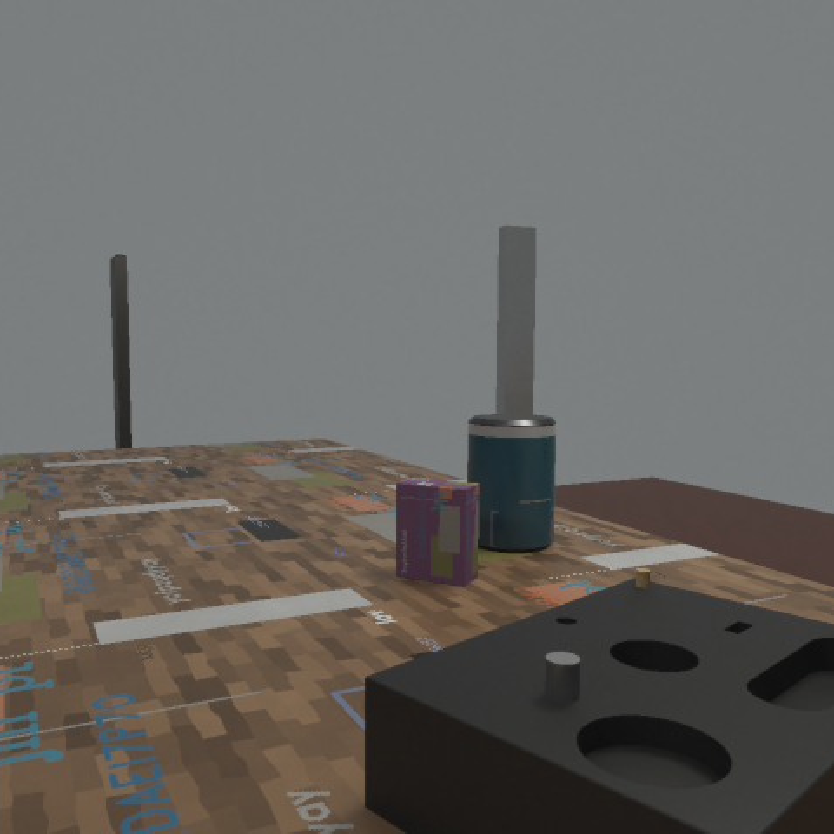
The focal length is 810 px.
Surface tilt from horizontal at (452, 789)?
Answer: 90°
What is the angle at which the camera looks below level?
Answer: 5°
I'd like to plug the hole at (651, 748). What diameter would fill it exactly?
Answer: 44 mm
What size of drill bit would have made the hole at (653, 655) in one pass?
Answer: 33 mm
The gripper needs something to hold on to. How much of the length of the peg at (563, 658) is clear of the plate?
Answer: 13 mm
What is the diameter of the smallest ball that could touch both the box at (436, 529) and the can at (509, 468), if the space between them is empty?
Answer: 75 mm
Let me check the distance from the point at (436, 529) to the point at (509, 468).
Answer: 109 mm
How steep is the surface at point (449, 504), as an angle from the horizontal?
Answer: 90°
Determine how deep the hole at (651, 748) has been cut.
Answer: 10 mm
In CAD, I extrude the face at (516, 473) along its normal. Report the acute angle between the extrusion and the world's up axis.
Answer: 90°
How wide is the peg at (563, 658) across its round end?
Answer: 12 mm
